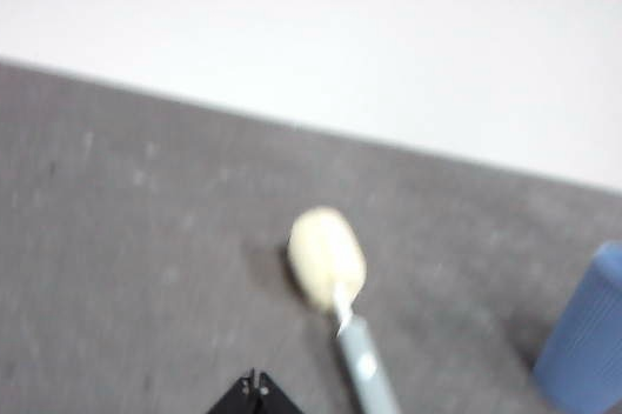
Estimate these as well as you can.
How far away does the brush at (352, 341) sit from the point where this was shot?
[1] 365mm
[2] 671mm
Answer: [1]
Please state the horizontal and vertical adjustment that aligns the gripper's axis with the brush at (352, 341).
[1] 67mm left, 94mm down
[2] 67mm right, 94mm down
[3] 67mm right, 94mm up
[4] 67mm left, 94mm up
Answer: [2]
